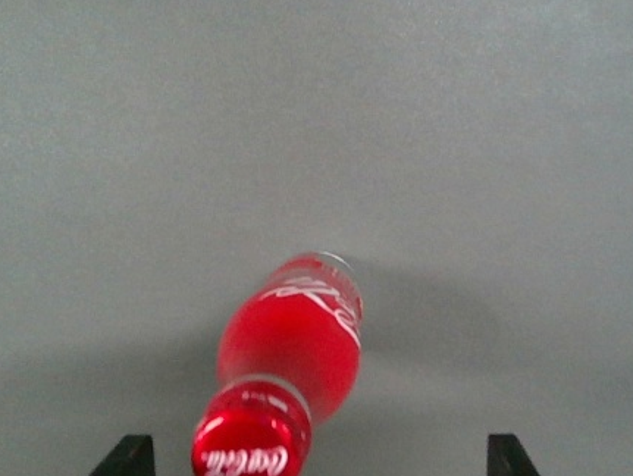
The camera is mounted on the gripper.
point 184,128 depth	308 mm
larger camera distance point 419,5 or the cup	not in view
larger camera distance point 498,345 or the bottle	point 498,345
